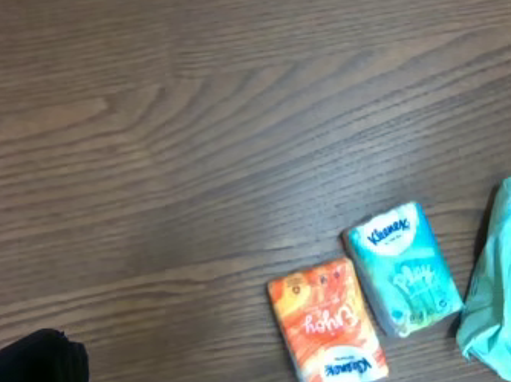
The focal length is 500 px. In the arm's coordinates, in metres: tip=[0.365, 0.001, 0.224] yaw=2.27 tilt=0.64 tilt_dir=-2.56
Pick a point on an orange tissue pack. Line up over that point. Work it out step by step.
Orange tissue pack: pixel (317, 298)
Where the gripper would land: (284, 303)
Error right in the image ≈ 0.020 m
Error up in the image ≈ 0.003 m
Image right, in the arm's axes = (cos(yaw), sin(yaw)) = (cos(2.27), sin(2.27)) = (-0.644, 0.765)
Image up, in the arm's axes = (-sin(yaw), cos(yaw)) = (-0.765, -0.644)
Move = error right × image right + error up × image up = 0.020 × (-0.644, 0.765) + 0.003 × (-0.765, -0.644) = (-0.015, 0.013) m
Target = tip + move = (0.365, 0.001) + (-0.015, 0.013) = (0.350, 0.014) m
Length of the move = √((-0.015)² + 0.013²) = 0.01985 m
Lined up to begin with (within 0.02 m)? 0.01985 < 0.02, so yes
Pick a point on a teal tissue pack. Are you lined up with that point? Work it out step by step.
Teal tissue pack: pixel (392, 245)
Where the gripper would land: (284, 303)
Error right in the image ≈ 0.065 m
Error up in the image ≈ 0.035 m
Image right, in the arm's axes = (cos(yaw), sin(yaw)) = (cos(2.27), sin(2.27)) = (-0.644, 0.765)
Image up, in the arm's axes = (-sin(yaw), cos(yaw)) = (-0.765, -0.644)
Move = error right × image right + error up × image up = 0.065 × (-0.644, 0.765) + 0.035 × (-0.765, -0.644) = (-0.069, 0.027) m
Target = tip + move = (0.365, 0.001) + (-0.069, 0.027) = (0.296, 0.028) m
Length of the move = √((-0.069)² + 0.027²) = 0.074 m
Lined up (within 0.02 m)? 0.074 ≥ 0.02, so no
